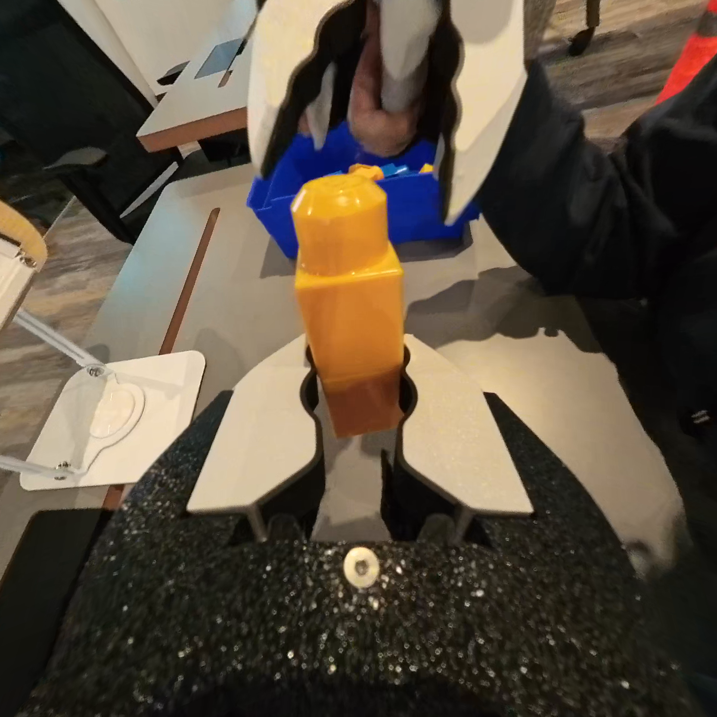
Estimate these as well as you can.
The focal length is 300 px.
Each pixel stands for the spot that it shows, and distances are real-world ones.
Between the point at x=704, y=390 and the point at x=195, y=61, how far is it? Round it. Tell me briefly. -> roughly 1.28m
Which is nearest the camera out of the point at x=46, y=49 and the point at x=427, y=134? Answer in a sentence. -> The point at x=427, y=134 is nearer.
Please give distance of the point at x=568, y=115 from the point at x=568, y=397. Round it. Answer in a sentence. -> I get 0.23m.
